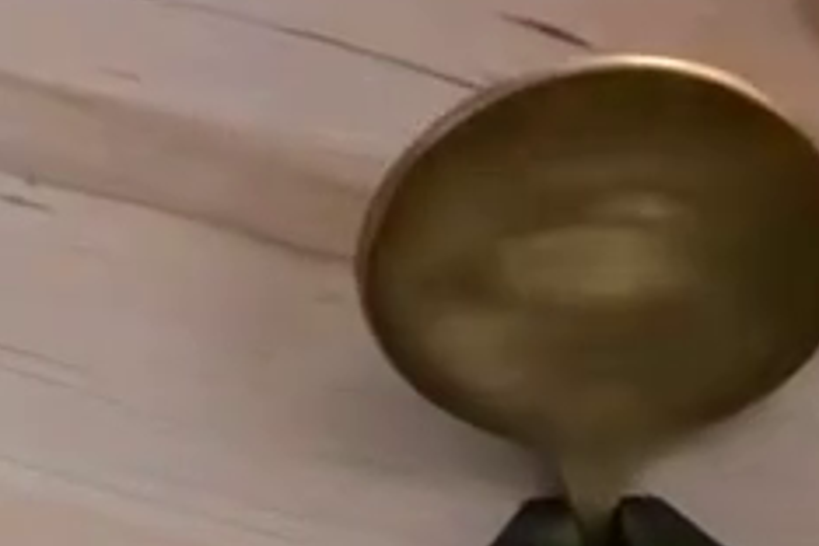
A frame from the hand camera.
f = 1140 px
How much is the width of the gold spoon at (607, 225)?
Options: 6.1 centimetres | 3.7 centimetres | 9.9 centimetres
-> 3.7 centimetres
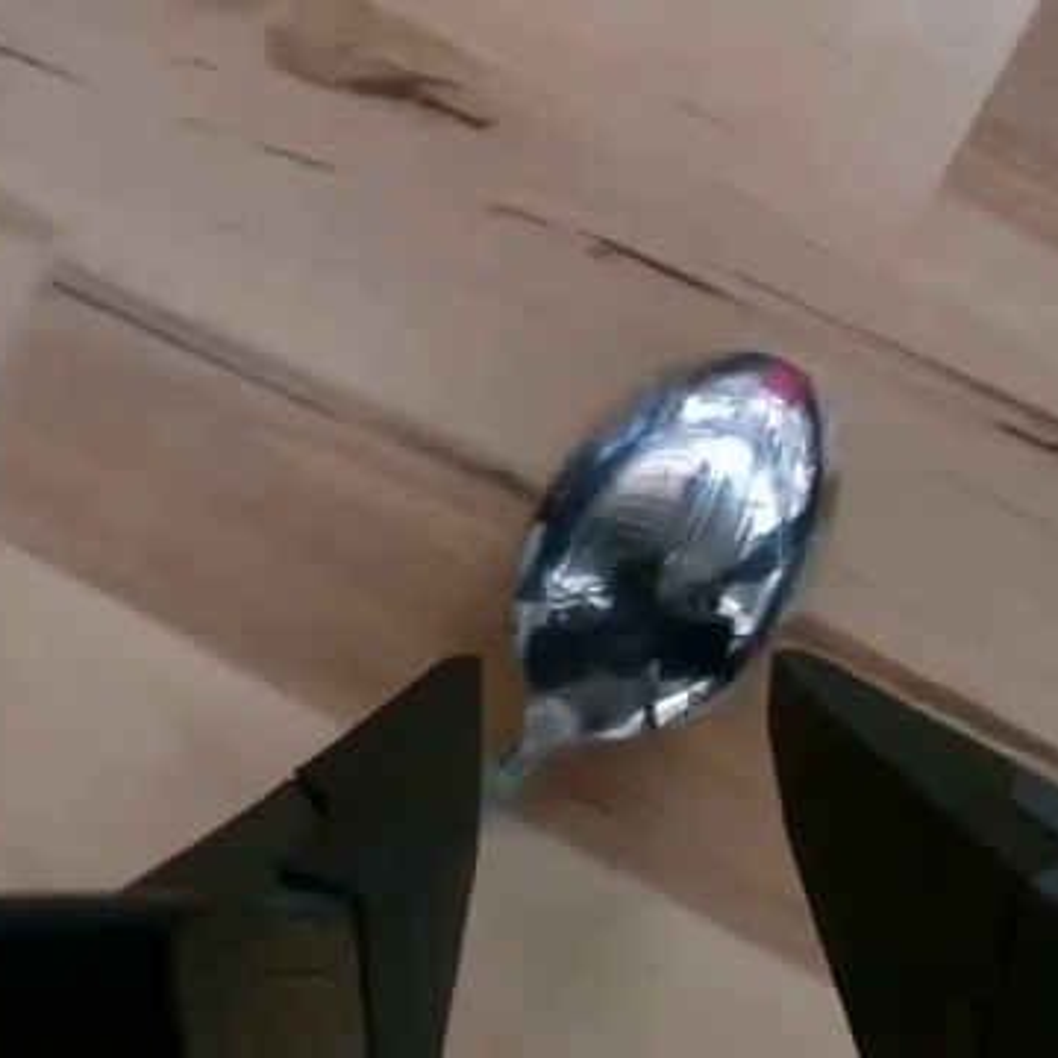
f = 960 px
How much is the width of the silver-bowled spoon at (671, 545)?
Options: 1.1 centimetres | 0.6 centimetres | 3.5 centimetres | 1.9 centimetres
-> 3.5 centimetres
